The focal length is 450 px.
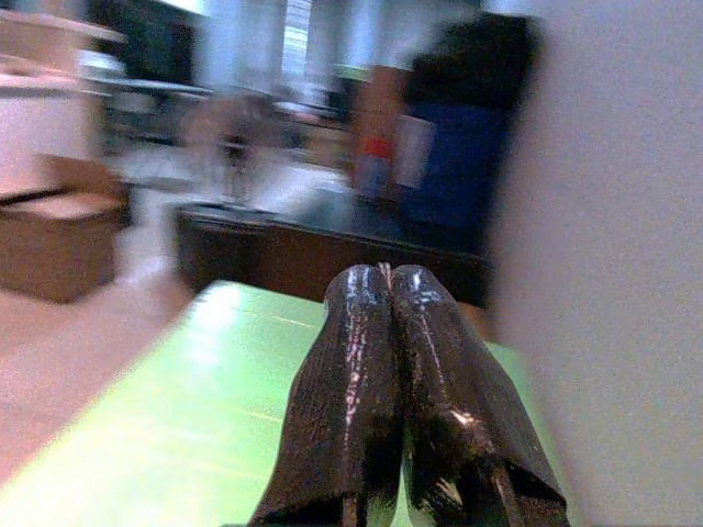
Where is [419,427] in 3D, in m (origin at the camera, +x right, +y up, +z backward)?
(0.009, -0.023, -0.061)

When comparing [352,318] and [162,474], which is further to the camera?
[162,474]

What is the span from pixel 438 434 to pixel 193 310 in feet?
1.90

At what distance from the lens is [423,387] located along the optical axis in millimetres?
63

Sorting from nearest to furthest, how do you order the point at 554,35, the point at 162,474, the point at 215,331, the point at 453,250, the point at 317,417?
1. the point at 317,417
2. the point at 162,474
3. the point at 215,331
4. the point at 554,35
5. the point at 453,250

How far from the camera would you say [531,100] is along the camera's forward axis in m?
0.82

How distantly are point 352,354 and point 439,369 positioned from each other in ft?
0.04

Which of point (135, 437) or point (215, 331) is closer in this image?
point (135, 437)

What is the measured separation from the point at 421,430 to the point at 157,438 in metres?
0.40

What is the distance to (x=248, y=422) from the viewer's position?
42.3 cm

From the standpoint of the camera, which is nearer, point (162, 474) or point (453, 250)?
point (162, 474)

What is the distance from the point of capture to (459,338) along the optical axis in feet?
0.22

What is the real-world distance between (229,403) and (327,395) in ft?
1.38

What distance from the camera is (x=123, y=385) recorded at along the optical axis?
444mm

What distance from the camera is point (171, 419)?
41.2 centimetres

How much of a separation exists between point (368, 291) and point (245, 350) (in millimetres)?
477

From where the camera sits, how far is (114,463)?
36.2 cm

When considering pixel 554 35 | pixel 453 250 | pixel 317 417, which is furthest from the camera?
pixel 453 250

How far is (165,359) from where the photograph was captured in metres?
0.49

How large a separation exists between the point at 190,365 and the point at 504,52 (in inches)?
33.46

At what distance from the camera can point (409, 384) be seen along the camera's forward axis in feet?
0.21

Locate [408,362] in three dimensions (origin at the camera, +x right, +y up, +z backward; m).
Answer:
(0.008, -0.016, -0.067)

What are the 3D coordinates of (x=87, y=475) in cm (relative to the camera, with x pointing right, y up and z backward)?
(-21.0, -17.1, -34.9)
